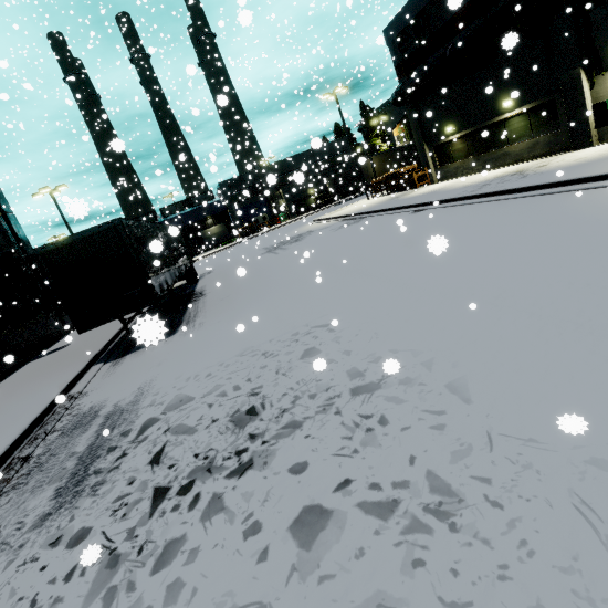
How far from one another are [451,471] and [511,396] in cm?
112

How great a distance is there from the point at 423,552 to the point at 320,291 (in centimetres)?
772

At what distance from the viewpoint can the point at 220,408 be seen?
18.2 feet

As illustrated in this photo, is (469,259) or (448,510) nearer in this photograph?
(448,510)

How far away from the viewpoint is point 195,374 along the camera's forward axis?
738 centimetres

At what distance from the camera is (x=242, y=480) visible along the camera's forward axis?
153 inches

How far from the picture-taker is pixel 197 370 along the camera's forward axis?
7535 mm

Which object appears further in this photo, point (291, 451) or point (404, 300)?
point (404, 300)

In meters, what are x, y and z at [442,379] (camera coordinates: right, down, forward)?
(1.62, 0.88, 4.29)

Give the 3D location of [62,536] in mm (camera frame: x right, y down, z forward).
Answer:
(-2747, 2629, 4034)

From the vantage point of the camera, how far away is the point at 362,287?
8861 millimetres

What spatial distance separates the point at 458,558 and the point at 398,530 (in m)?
0.45

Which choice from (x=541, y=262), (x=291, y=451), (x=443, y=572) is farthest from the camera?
(x=541, y=262)

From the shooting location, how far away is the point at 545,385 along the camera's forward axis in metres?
3.63

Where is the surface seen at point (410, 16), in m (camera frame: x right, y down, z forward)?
(6.49, -17.63, 21.03)

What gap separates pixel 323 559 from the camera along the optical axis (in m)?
2.78

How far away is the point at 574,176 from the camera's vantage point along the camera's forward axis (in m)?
10.6

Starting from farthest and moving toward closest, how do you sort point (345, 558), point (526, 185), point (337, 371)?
1. point (526, 185)
2. point (337, 371)
3. point (345, 558)

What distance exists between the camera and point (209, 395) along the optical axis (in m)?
6.20

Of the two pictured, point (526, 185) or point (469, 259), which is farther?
point (526, 185)

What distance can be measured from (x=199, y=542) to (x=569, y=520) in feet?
9.59

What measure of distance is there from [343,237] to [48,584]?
16.8 m

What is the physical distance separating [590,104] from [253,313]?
1665 centimetres
